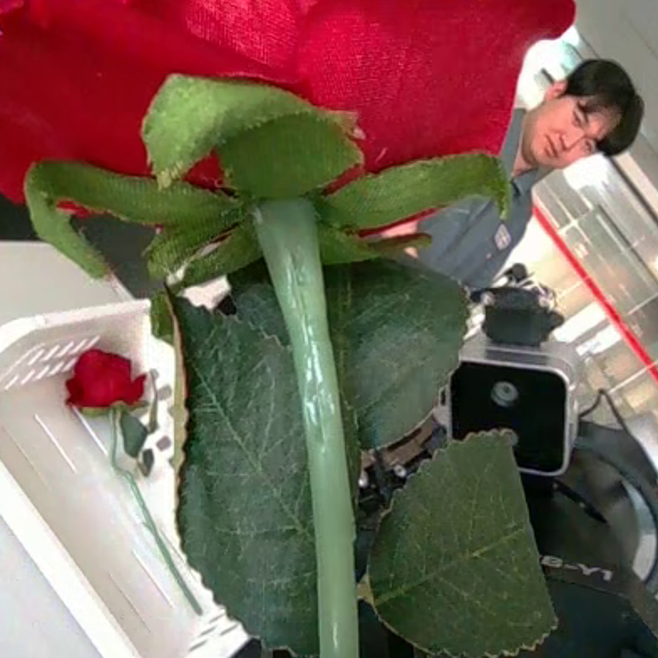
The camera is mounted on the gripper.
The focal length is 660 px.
**Question:** which of the red flower @ (92, 379) and the stem @ (288, 238) does the camera see from farther away
Return JSON.
**Answer:** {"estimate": "red flower"}

